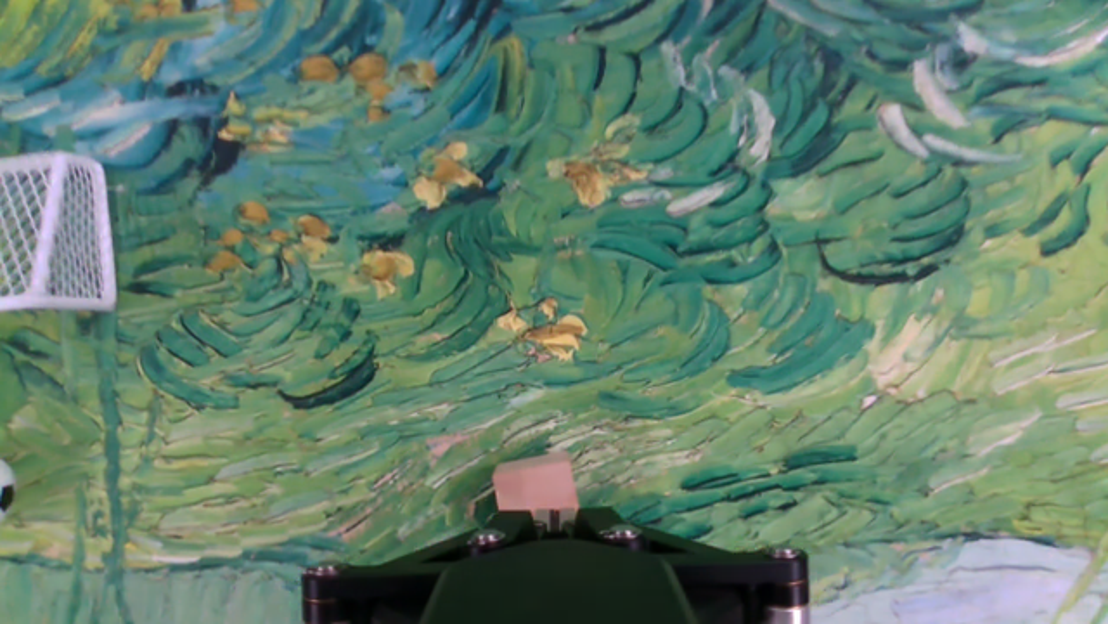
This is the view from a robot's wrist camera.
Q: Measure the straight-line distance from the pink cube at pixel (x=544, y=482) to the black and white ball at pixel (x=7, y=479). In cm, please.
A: 21.0 centimeters or so.
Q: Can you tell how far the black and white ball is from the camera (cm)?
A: Looks like 30.5 centimeters.
